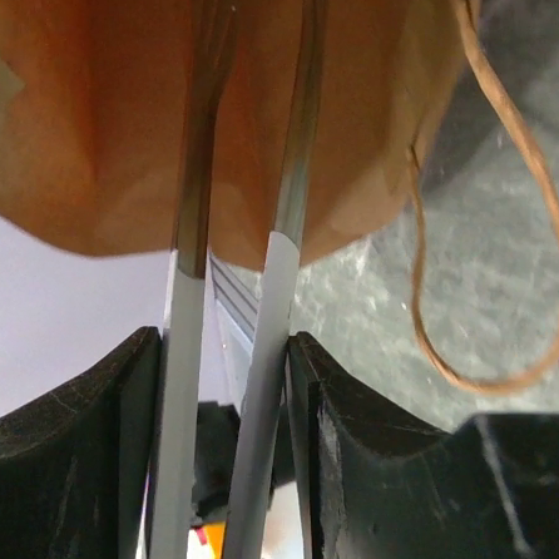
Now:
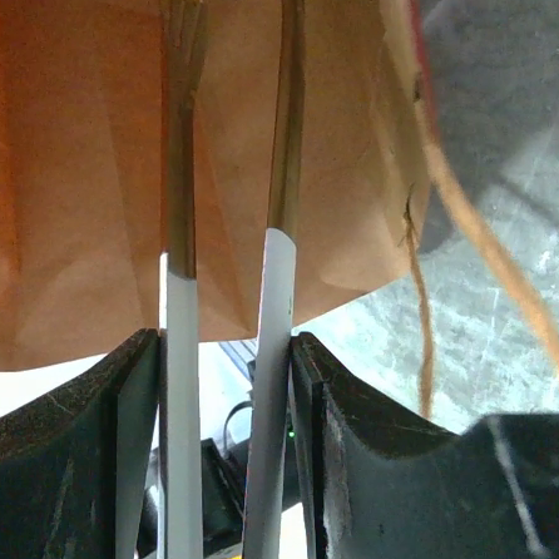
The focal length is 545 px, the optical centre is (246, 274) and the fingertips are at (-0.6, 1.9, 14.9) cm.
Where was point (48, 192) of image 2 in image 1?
[126, 117]
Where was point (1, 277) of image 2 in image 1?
[84, 180]
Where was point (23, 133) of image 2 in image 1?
[106, 68]
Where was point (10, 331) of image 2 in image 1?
[89, 225]
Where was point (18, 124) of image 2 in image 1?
[101, 61]
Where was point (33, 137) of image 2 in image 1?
[115, 72]
